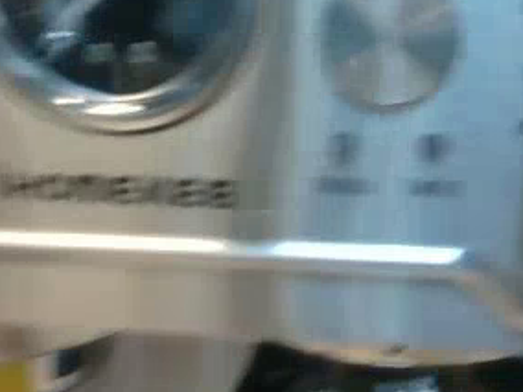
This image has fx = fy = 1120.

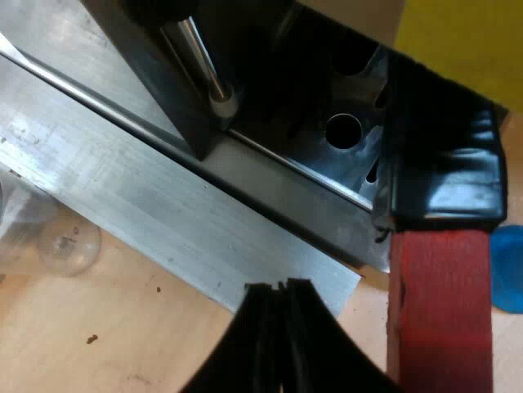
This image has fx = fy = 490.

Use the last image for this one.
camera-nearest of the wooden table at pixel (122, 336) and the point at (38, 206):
point at (38, 206)
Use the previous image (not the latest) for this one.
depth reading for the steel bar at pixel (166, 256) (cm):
18.0
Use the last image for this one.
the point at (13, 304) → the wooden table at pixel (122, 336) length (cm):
7.1
